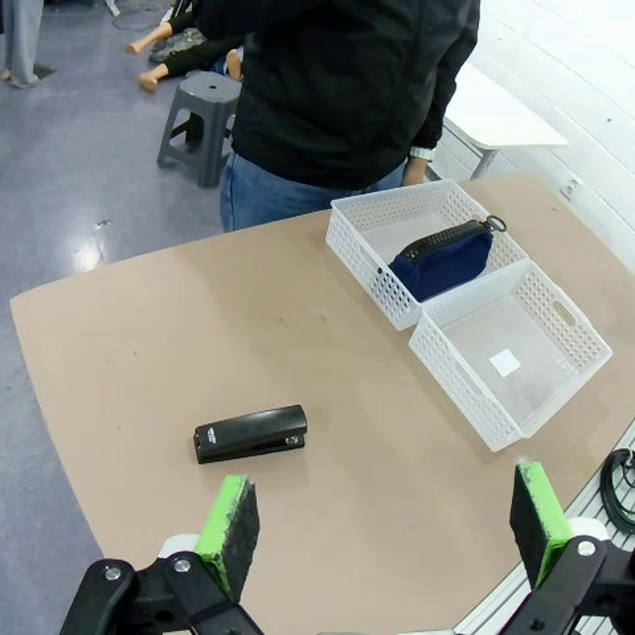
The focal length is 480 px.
What's the depth of the black stapler in this frame? (in cm)
=> 47.0
What's the distance from my viewpoint to the dark navy pouch? (in cm)
=> 71.4
how long the black stapler in real life
(in cm)
=> 11.6
